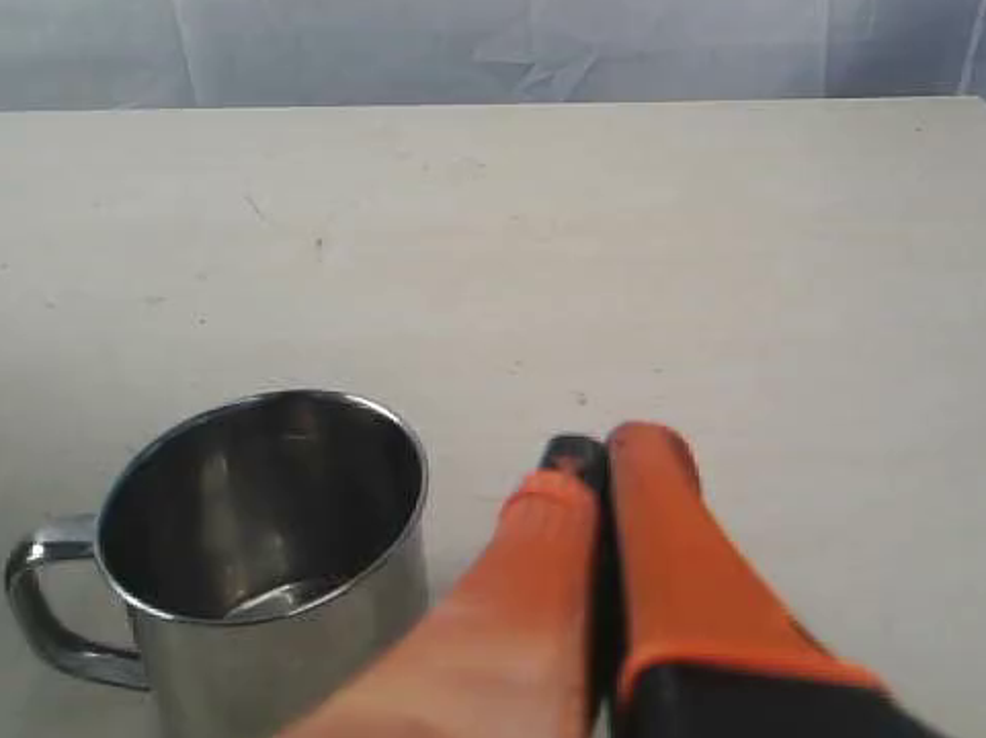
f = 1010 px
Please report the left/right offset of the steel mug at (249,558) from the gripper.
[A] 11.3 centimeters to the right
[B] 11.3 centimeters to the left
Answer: [B] 11.3 centimeters to the left
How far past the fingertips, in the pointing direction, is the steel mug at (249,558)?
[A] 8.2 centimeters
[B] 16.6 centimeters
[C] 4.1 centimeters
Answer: [B] 16.6 centimeters
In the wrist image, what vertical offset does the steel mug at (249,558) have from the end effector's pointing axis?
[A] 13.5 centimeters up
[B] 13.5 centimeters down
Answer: [B] 13.5 centimeters down
